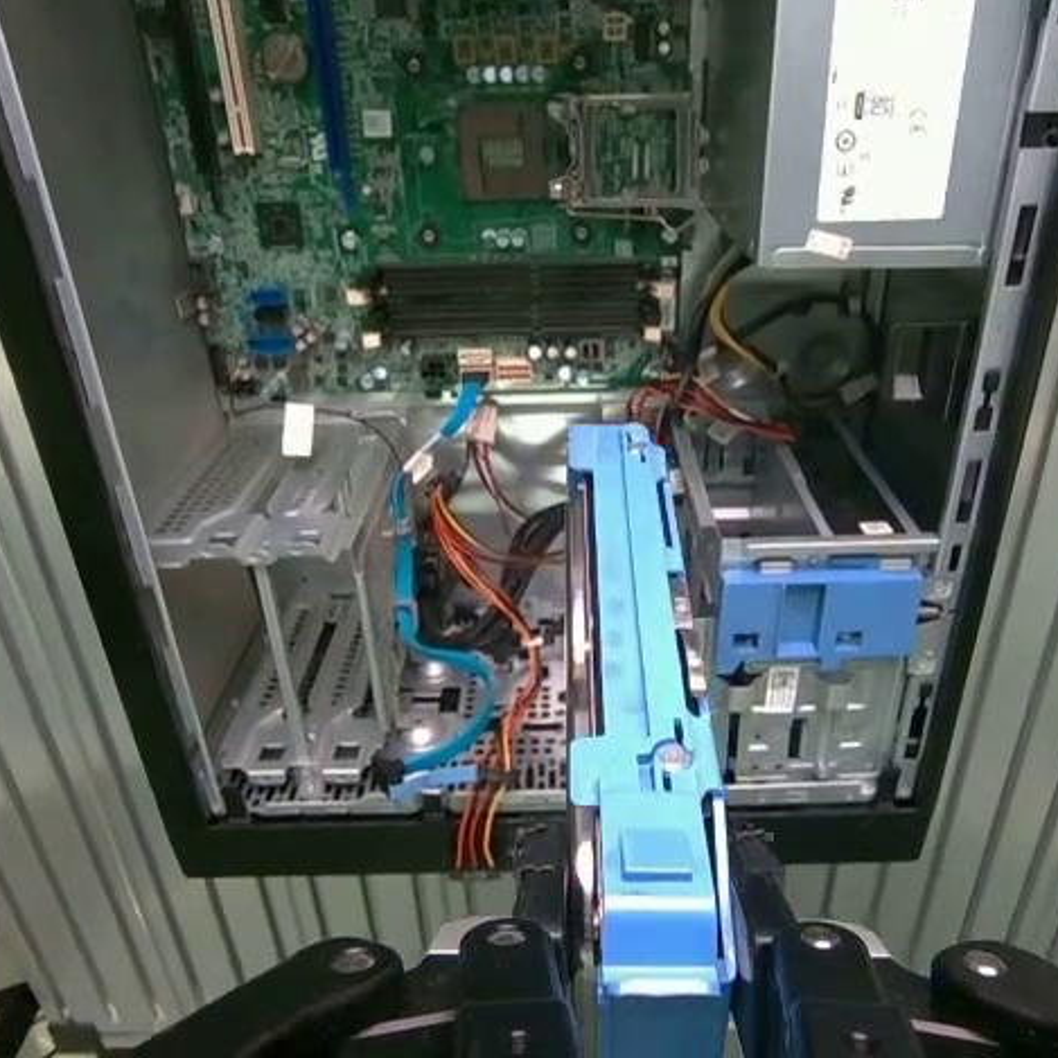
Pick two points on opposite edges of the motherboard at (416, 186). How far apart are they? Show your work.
True span: about 24.5 cm
Endpoints: (177, 186), (693, 186)
Apparent span = 693 - 177 = 516 px
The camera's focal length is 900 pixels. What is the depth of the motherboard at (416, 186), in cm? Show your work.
Distance from the camera = focal length * true span / apparent span = 900 * 24.5 / 516 = 42.7 cm
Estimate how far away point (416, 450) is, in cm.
48.4
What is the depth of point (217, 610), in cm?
47.2
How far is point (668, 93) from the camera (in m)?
0.403
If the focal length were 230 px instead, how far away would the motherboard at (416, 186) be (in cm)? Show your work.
Distance from the camera = focal length * true span / apparent span = 230 * 24.5 / 516 = 10.9 cm
